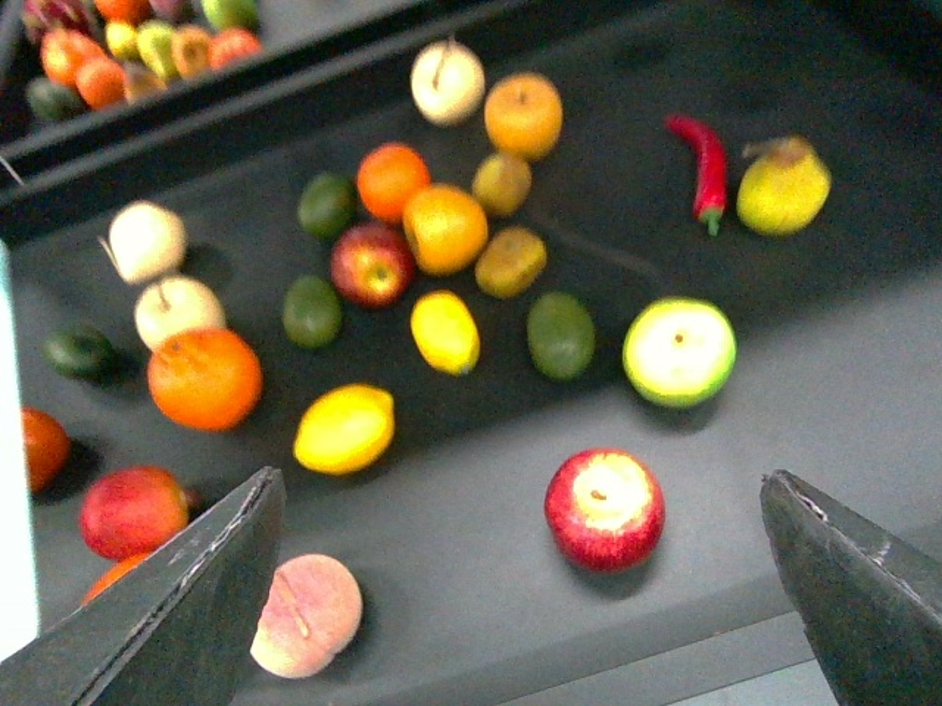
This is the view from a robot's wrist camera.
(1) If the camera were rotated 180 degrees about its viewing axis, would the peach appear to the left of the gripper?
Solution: no
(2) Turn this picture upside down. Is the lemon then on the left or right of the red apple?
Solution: right
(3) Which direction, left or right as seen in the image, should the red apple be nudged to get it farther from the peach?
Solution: right
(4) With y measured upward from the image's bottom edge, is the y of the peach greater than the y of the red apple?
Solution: no
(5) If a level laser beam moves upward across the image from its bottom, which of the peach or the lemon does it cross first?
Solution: the peach
